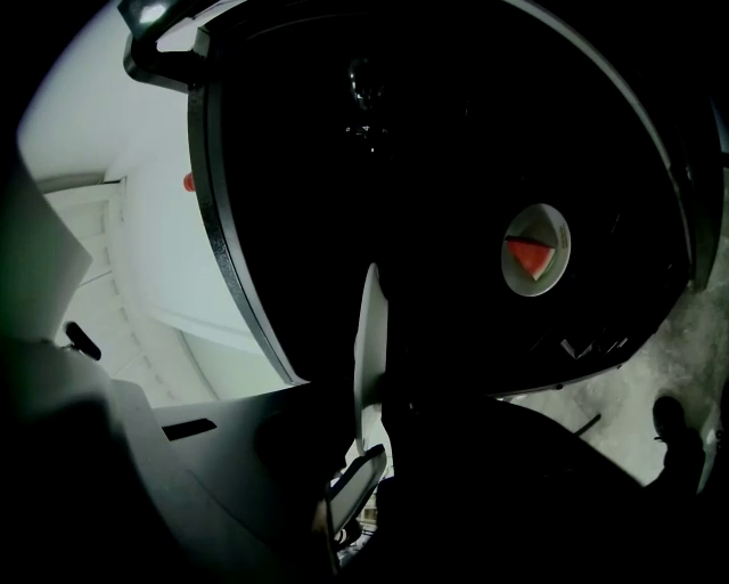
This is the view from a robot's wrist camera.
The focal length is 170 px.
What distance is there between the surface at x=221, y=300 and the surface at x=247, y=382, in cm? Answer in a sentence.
The segment joining the surface at x=221, y=300 and the surface at x=247, y=382 has a length of 82.1 cm.

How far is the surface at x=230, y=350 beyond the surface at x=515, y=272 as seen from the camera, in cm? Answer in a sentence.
The additional distance from the camera to the surface at x=230, y=350, beyond the surface at x=515, y=272, is 68.3 cm.

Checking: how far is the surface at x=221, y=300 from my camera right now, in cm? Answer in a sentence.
The camera is separated from the surface at x=221, y=300 by 60.8 cm.

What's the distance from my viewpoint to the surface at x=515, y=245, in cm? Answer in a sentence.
The camera is separated from the surface at x=515, y=245 by 19.4 cm.

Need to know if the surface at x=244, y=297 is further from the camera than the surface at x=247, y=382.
nope

